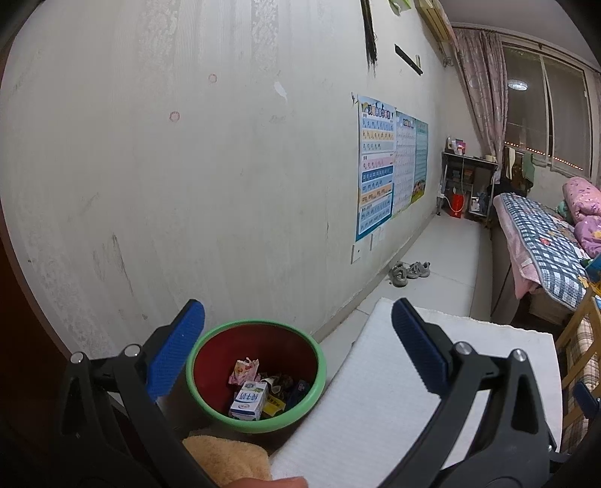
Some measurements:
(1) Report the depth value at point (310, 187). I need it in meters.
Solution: 0.651
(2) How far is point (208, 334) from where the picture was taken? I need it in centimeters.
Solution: 39.8
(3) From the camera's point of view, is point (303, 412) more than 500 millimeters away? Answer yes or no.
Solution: no
